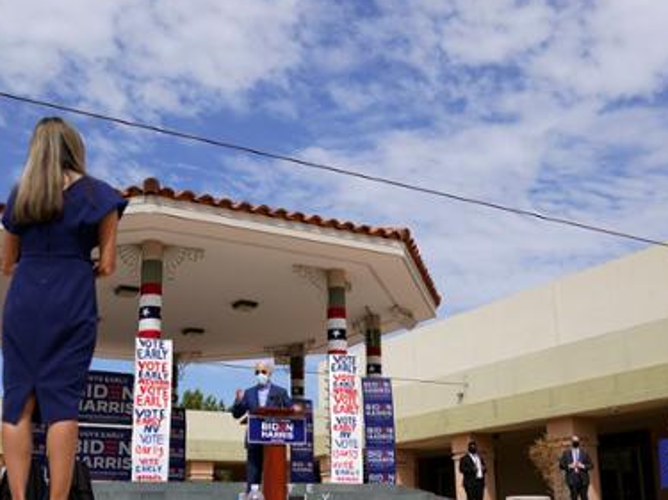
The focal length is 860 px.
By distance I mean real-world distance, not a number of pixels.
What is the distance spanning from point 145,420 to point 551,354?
1349cm

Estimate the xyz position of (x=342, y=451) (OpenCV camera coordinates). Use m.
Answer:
(0.13, 2.96, 12.65)

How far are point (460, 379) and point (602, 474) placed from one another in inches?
206

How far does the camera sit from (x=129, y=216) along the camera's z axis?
447 inches

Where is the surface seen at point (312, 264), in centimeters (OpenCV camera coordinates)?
(-33, 22, 1338)

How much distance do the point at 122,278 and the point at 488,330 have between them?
16.2 metres

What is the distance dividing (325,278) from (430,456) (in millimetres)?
18998

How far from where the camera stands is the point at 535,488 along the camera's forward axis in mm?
27152

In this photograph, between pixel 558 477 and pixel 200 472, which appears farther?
pixel 200 472

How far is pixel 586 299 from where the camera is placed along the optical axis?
80.5 ft

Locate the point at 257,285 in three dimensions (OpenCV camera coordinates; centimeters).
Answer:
(-128, 60, 1463)

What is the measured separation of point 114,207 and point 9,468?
1.13m

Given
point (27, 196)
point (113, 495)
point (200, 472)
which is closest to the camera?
point (27, 196)

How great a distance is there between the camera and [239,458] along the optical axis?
3128cm

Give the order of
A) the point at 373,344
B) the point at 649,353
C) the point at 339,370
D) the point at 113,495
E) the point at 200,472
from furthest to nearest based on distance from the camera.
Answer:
the point at 200,472, the point at 649,353, the point at 373,344, the point at 339,370, the point at 113,495

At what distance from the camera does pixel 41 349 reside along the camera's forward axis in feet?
11.3

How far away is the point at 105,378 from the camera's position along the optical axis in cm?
1336

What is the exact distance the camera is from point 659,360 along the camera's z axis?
752 inches

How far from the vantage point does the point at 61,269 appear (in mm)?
3555

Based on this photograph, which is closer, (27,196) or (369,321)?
(27,196)

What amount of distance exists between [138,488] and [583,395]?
43.8 feet

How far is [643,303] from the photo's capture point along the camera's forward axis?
75.2 feet

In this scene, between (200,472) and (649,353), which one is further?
(200,472)
